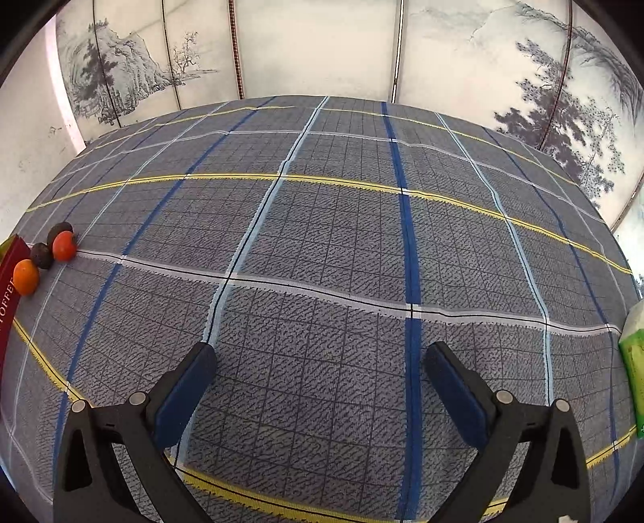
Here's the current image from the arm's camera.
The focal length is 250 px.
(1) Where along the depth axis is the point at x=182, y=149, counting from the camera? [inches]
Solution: Seen from the camera, the point at x=182, y=149 lies at a depth of 10.0in.
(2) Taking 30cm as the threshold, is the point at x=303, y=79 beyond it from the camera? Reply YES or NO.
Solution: YES
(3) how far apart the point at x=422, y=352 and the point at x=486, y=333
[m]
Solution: The vector from the point at x=422, y=352 to the point at x=486, y=333 has a length of 0.044m.
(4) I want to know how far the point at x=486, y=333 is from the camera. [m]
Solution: The point at x=486, y=333 has a depth from the camera of 0.114m.
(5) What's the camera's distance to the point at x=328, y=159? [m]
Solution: From the lens, the point at x=328, y=159 is about 0.218m away.
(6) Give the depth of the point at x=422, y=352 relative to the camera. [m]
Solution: The point at x=422, y=352 sits 0.111m from the camera.
